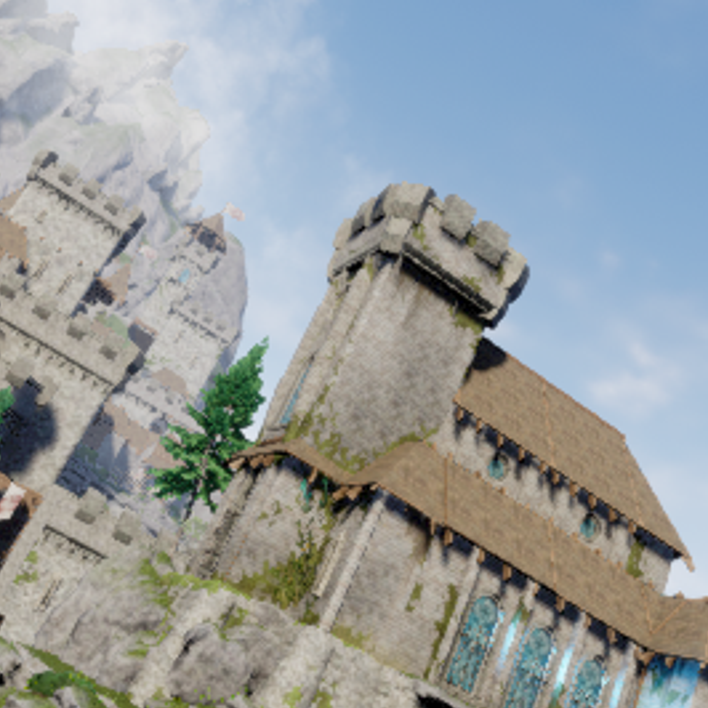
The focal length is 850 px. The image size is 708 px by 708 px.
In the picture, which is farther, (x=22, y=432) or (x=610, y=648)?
(x=22, y=432)

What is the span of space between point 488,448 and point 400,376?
559 centimetres

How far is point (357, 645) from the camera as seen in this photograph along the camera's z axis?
32677mm

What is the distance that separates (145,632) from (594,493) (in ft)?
71.9

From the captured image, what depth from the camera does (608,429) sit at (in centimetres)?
4764

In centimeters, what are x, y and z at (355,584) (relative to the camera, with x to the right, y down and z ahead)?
(1, 867, 3302)

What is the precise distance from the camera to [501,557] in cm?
3565

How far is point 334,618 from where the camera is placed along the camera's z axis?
1267 inches

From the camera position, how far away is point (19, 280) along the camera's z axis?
65367mm

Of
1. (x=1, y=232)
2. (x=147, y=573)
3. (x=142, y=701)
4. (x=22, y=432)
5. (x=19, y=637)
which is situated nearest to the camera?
(x=142, y=701)

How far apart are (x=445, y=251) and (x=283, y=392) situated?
1028 centimetres

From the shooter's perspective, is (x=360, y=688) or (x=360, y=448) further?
(x=360, y=448)

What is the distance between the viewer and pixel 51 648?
37.4 meters

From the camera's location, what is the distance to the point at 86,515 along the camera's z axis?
59288 millimetres

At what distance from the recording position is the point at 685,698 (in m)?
36.1

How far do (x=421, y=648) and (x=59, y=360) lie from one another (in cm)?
4323

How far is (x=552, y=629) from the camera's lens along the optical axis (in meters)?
36.7

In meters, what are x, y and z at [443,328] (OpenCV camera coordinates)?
(4.17, -1.31, 40.36)

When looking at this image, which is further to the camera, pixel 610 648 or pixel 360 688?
pixel 610 648

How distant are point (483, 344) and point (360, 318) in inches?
347

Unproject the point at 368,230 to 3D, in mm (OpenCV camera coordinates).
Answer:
(704, -6373, 42857)

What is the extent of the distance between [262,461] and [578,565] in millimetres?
14963

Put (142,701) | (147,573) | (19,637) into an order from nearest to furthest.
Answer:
(142,701), (147,573), (19,637)
